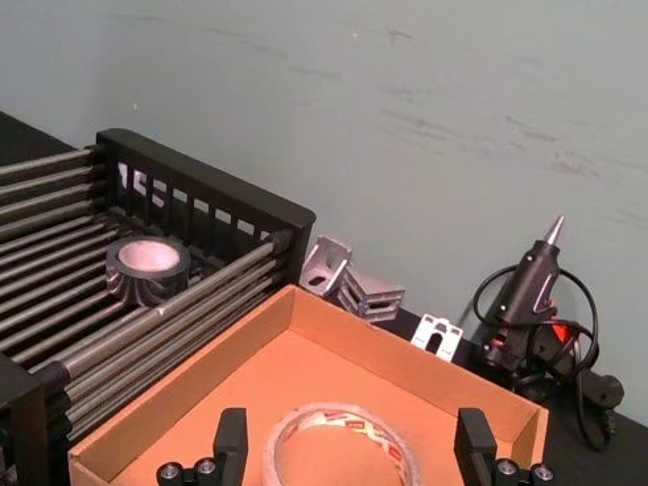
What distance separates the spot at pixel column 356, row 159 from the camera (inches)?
around 18.3 inches
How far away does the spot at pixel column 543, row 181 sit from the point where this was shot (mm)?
around 390 millimetres
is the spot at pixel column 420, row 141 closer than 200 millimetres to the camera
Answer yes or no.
no
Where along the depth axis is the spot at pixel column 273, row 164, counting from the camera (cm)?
around 51.1 centimetres
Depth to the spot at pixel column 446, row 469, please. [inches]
around 12.4 inches
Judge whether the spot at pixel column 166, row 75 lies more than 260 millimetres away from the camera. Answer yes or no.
yes
